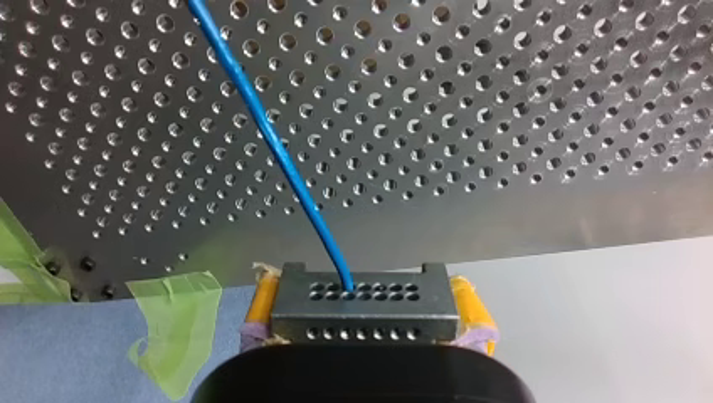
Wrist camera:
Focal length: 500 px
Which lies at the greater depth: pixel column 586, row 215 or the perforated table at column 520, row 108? pixel column 586, row 215
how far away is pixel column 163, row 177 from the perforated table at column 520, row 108 ~22.3 cm
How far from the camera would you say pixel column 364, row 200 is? ~33.3 cm
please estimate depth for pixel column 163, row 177 ~32.5 cm
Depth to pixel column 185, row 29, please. ~26.4 cm
